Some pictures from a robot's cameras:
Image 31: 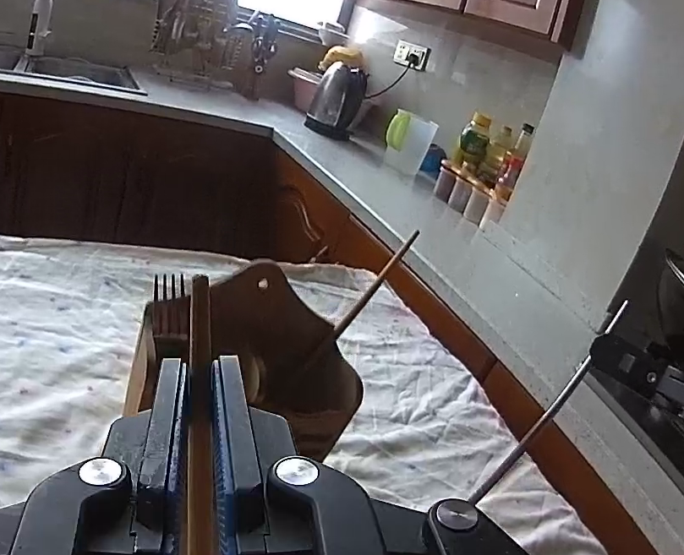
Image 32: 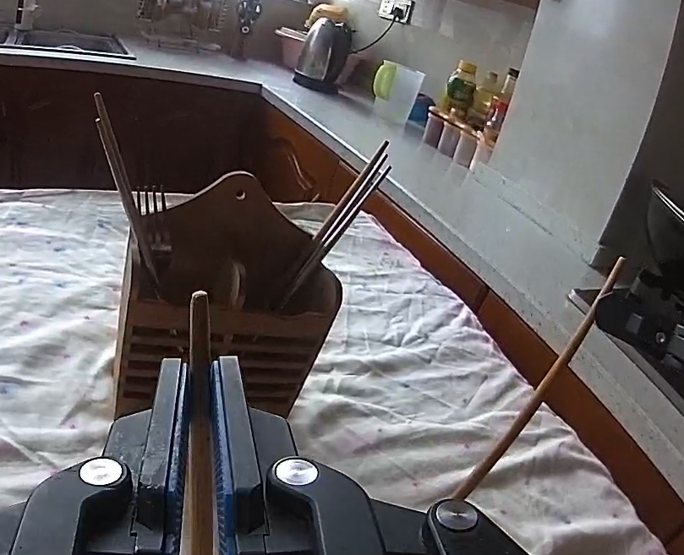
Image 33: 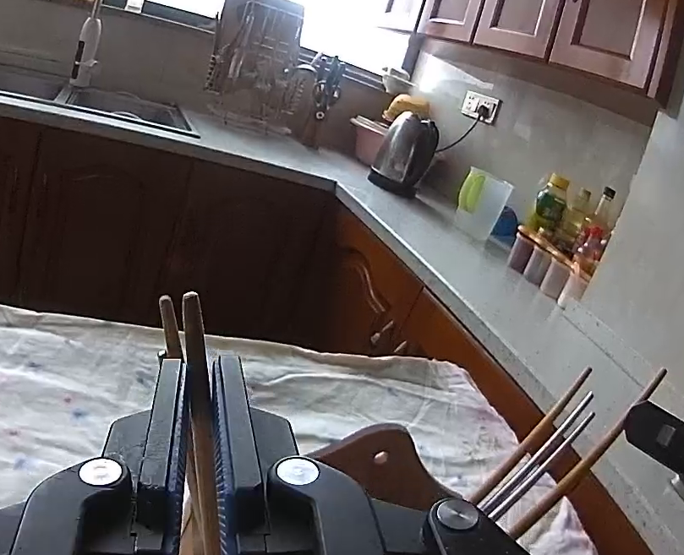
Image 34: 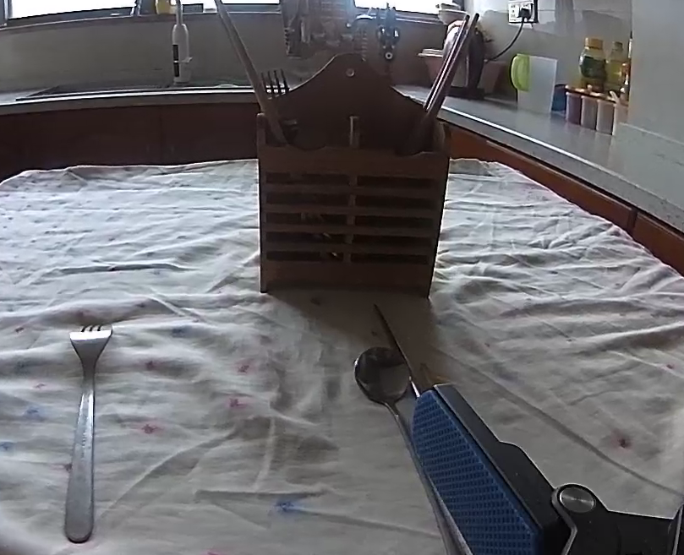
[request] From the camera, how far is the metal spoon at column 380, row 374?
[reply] 0.305 m
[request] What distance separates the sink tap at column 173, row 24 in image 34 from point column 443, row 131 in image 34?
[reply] 1.672 m
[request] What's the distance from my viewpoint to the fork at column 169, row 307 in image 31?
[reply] 0.326 m
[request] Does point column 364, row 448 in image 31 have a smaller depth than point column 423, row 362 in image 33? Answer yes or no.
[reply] yes
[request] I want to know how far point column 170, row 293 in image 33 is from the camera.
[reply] 1.264 m
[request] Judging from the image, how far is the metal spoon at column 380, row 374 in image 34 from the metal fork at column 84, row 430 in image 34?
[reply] 0.169 m
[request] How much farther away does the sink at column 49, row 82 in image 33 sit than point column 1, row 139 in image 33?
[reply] 0.328 m
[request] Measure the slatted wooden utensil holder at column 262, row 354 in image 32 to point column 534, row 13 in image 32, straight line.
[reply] 1.298 m
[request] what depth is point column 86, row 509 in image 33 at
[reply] 0.064 m
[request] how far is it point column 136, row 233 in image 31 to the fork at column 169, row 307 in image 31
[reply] 1.130 m
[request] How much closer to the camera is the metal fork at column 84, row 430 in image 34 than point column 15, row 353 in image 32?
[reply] 0.118 m
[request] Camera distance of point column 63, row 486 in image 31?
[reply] 0.064 m
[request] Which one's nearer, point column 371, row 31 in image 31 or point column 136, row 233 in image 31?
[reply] point column 136, row 233 in image 31
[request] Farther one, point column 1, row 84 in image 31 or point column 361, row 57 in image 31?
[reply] point column 361, row 57 in image 31
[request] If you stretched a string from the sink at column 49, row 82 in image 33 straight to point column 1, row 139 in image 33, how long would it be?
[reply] 0.434 m
